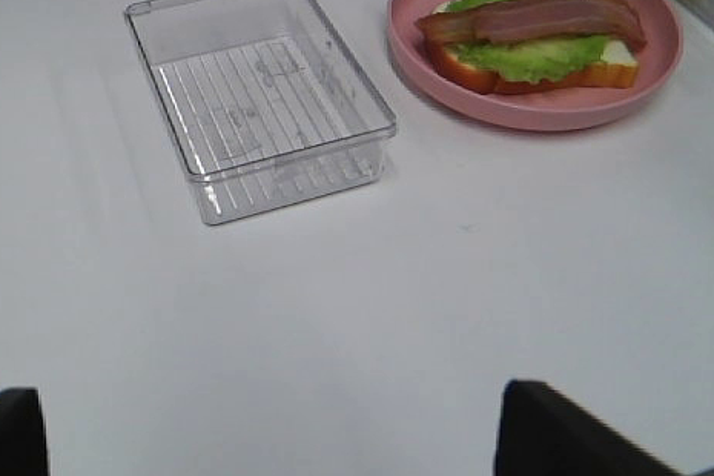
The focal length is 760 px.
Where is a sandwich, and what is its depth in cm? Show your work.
Position in the image: (509, 37)
Endpoints: (425, 42), (643, 30)
Apparent span = √((643 − 425)² + (42 − 30)²) = 218 px
Physical span ≈ 15.4 cm
Distance from the camera = focal length × physical span / apparent span = 760 × 15.4 / 218 = 53.7 cm
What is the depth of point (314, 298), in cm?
43.5
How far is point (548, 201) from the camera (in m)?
0.480
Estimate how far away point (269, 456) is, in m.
0.373
